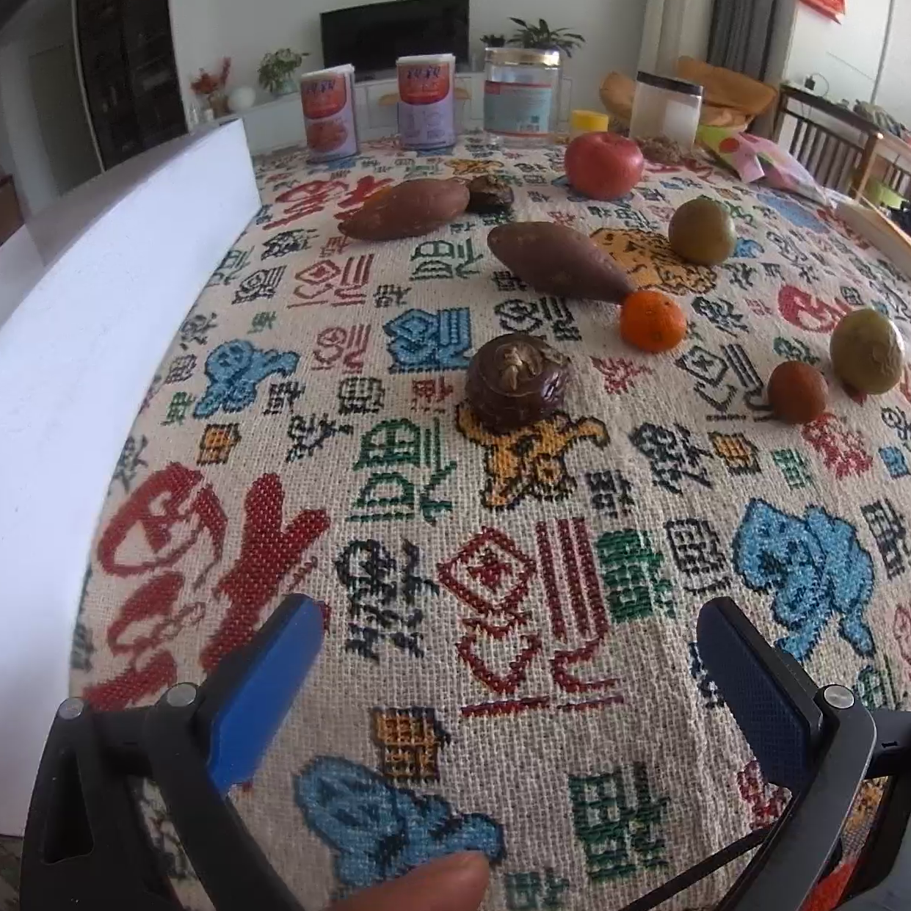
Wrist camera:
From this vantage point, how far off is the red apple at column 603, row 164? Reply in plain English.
The red apple at column 603, row 164 appears at a camera distance of 29.9 cm.
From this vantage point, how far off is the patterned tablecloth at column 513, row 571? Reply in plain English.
The patterned tablecloth at column 513, row 571 appears at a camera distance of 14.7 cm.
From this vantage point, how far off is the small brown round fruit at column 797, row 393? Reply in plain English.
The small brown round fruit at column 797, row 393 appears at a camera distance of 17.8 cm.
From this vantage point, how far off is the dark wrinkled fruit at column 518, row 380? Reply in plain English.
The dark wrinkled fruit at column 518, row 380 appears at a camera distance of 17.0 cm.
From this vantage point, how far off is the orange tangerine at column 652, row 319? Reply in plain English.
The orange tangerine at column 652, row 319 appears at a camera distance of 19.8 cm.
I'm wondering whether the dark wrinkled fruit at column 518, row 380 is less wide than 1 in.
no
